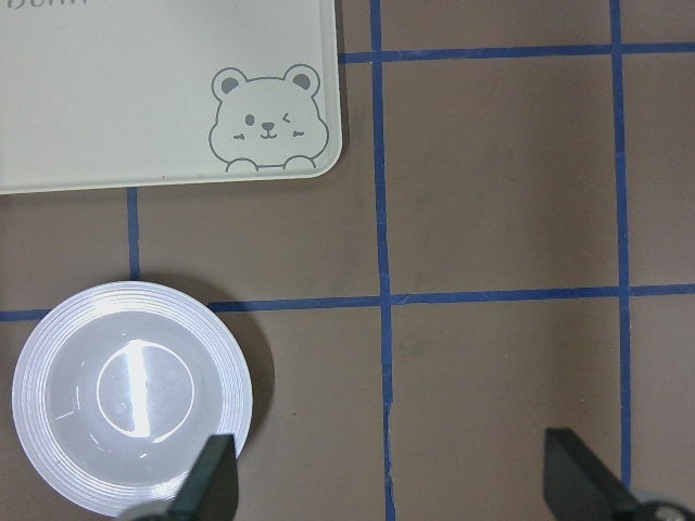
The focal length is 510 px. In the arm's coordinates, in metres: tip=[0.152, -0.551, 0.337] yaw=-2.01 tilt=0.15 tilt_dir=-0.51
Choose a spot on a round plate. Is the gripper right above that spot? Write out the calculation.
Round plate: at (131, 371)
Spot straight below the gripper: (360, 331)
Error right in the image ~ -0.223 m
Error up in the image ~ -0.034 m
Image right, in the arm's axes = (cos(yaw), sin(yaw)) = (cos(-2.01), sin(-2.01)) = (-0.425, -0.905)
Image up, in the arm's axes = (-sin(yaw), cos(yaw)) = (0.905, -0.425)
Move = error right * image right + error up * image up = -0.223 * (-0.425, -0.905) + (-0.034) * (0.905, -0.425) = (0.064, 0.216) m
Target = tip + move = (0.152, -0.551) + (0.064, 0.216) = (0.216, -0.335) m
Distance to move = sqrt(0.064**2 + 0.216**2) = 0.225 m
Lined up (within 0.02 m)? 0.225 >= 0.02, so no
